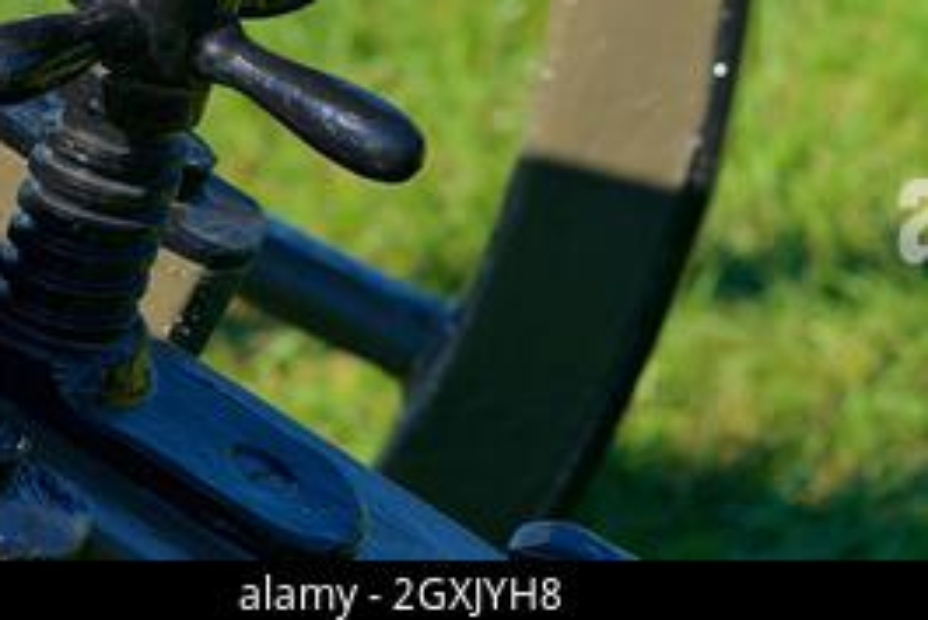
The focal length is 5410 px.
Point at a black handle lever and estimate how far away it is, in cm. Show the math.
Pixel: (316, 106)
Endpoints: (201, 40), (418, 166)
Size in the image = √((418 - 201)² + (166 - 40)²) = 251 px
Actual size ≈ 8.9 cm
Distance from the camera = focal length · actual size / size in the image = 5410 · 8.9 / 251 = 191.8 cm
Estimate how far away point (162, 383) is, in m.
2.033
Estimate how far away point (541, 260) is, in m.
2.652
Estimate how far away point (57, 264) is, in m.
1.978
